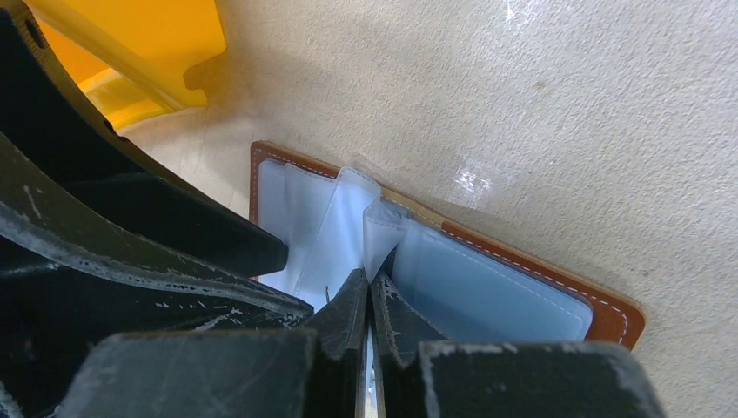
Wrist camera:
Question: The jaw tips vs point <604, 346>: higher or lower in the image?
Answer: higher

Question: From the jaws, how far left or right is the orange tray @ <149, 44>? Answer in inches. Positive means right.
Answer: -3.2

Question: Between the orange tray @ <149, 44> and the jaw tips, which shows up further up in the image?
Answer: the orange tray @ <149, 44>

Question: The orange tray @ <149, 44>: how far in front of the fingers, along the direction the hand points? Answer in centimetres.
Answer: 5.6

